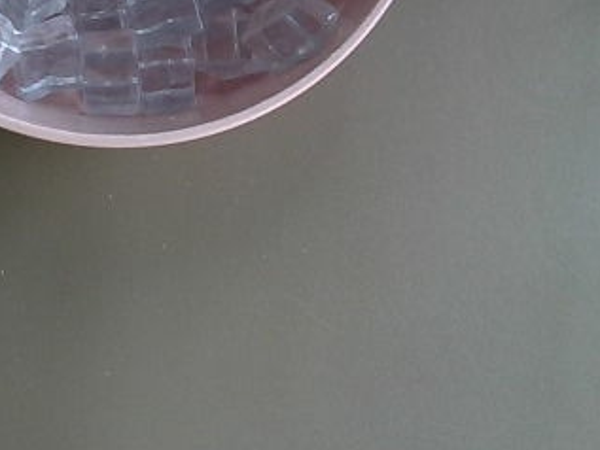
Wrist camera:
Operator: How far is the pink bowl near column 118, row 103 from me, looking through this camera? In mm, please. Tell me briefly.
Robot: 301 mm from the camera.
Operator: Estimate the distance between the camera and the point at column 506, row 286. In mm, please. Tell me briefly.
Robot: Roughly 375 mm.
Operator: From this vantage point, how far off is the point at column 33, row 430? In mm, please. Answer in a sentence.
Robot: The point at column 33, row 430 sits about 345 mm away.
